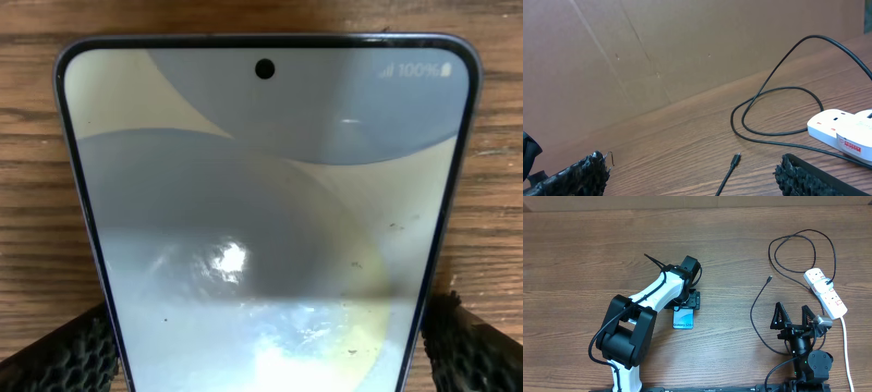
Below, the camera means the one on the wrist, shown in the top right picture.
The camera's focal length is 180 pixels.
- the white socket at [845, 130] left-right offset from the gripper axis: 20.2 centimeters right
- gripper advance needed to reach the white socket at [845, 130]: 12.7 centimeters
